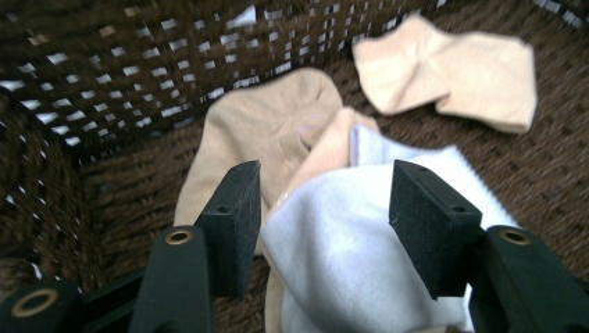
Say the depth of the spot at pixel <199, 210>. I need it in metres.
0.16 m
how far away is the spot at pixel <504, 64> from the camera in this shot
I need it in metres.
0.20 m
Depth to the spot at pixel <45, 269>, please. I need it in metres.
0.11 m
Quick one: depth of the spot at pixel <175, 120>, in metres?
0.20 m
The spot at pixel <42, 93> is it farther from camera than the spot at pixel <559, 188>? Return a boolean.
False
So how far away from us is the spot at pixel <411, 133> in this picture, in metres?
0.20 m
